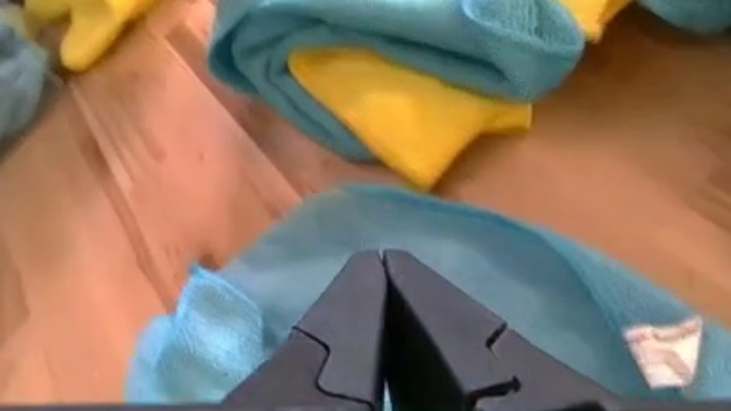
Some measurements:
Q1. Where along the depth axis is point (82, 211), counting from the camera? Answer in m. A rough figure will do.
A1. Somewhere near 0.41 m.

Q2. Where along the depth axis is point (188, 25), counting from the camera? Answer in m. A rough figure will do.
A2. Somewhere near 0.45 m.

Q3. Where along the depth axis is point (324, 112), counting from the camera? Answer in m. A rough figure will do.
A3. Somewhere near 0.32 m.

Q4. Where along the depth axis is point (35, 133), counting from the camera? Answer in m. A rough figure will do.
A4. Somewhere near 0.49 m.

